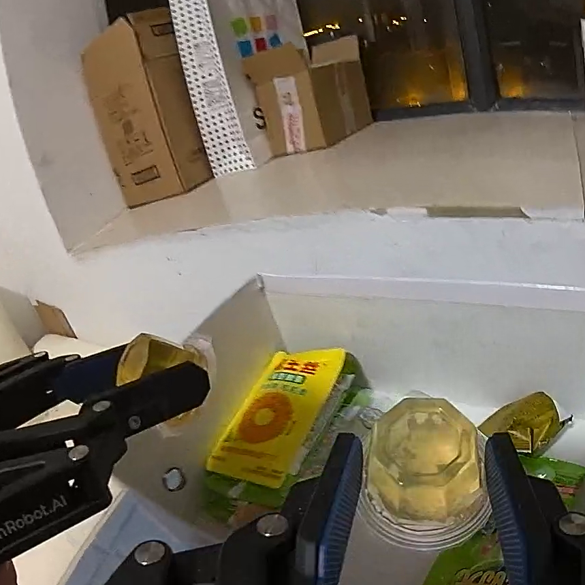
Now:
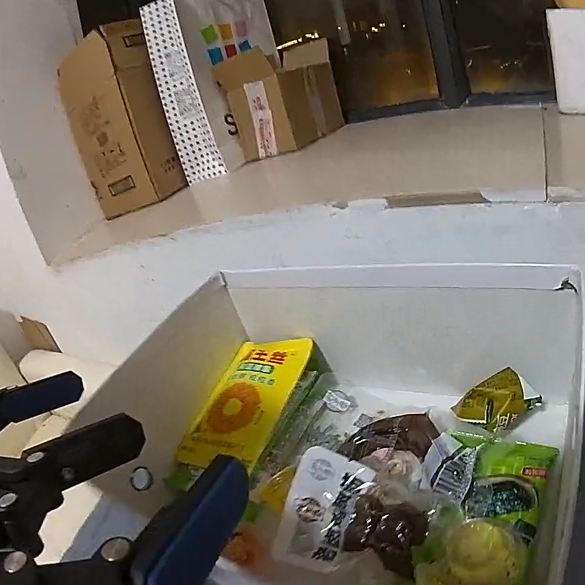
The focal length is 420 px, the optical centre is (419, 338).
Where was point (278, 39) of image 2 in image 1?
[305, 32]
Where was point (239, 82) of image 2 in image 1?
[269, 77]
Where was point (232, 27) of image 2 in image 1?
[262, 20]
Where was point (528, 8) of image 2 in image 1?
[556, 10]
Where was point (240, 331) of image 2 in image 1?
[276, 338]
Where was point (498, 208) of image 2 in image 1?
[537, 224]
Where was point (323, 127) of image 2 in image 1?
[351, 125]
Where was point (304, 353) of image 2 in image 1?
[337, 364]
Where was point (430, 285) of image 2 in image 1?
[475, 302]
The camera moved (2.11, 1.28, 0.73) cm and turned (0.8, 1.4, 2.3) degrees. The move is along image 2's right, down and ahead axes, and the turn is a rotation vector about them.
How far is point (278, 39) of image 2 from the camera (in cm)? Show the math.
In image 1: (305, 32)
Lens distortion: too large to triangulate
Depth by eye ≈ 73.4 cm
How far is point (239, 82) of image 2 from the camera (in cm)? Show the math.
In image 1: (269, 77)
Lens distortion: too large to triangulate
Depth by eye ≈ 58.6 cm
